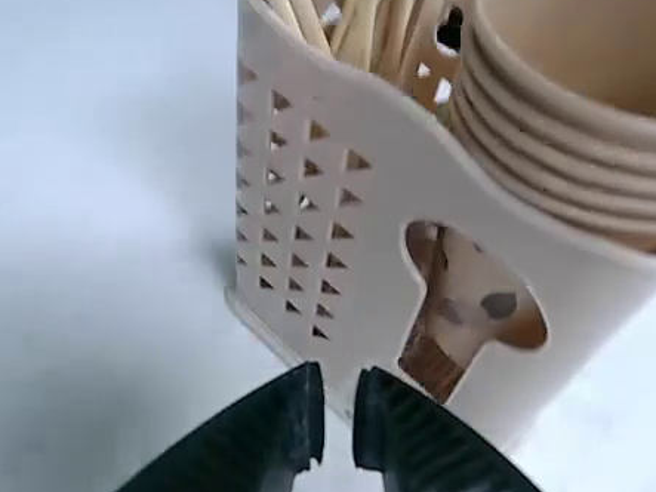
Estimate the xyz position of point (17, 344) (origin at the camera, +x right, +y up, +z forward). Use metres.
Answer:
(-0.126, -0.040, 0.277)

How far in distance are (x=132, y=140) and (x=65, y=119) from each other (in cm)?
3.6

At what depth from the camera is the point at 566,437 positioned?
290 mm

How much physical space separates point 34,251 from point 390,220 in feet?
0.617

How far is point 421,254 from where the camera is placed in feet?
0.679

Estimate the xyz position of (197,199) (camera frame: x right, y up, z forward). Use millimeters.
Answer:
(-66, 23, 345)

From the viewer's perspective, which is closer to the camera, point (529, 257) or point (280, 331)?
point (529, 257)

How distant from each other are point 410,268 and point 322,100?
0.183ft

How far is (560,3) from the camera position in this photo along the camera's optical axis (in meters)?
0.172

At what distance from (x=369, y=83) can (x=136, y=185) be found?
0.202 m

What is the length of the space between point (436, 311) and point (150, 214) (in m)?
0.173

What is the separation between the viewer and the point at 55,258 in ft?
1.011

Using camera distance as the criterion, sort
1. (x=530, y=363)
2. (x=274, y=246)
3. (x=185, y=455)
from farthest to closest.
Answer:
(x=274, y=246) > (x=530, y=363) > (x=185, y=455)

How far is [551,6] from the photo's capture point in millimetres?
173

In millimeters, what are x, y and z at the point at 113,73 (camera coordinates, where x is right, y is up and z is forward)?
(-122, 98, 398)

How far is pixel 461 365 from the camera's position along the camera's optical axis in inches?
8.57

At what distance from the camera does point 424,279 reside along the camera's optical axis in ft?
0.680

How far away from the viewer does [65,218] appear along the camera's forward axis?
324 mm

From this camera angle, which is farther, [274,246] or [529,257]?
[274,246]

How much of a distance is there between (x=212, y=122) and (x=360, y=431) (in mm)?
289

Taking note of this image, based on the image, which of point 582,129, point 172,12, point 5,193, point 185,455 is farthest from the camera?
point 172,12

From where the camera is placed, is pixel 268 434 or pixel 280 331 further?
pixel 280 331

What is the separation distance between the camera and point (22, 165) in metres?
0.341
